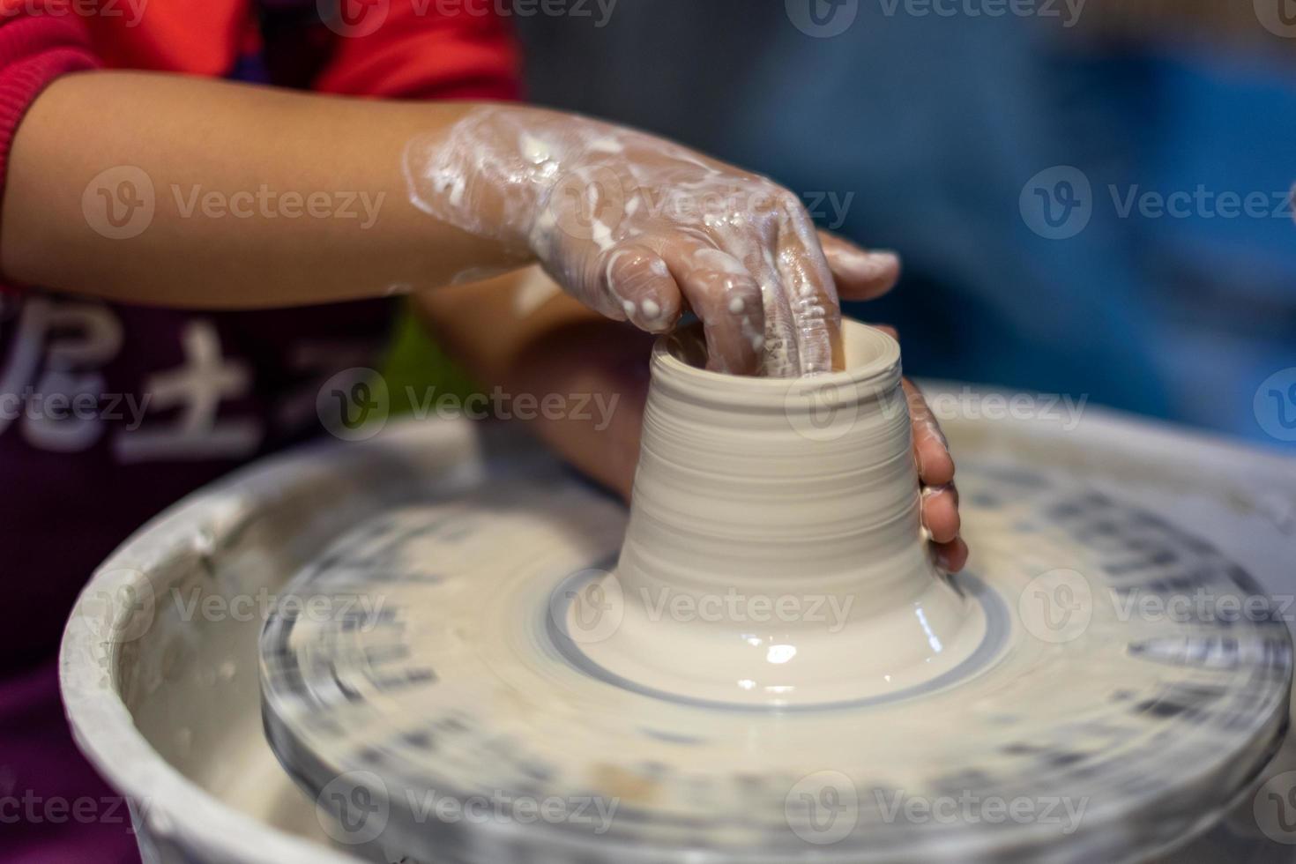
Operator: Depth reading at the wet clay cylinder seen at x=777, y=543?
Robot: 0.561 m
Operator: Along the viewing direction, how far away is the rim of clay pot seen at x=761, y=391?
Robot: 0.548 m
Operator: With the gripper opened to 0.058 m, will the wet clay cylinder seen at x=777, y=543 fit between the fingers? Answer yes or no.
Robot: No
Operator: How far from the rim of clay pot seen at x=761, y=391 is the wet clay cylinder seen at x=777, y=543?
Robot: 0.046 m
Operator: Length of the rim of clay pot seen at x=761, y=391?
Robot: 0.072 m
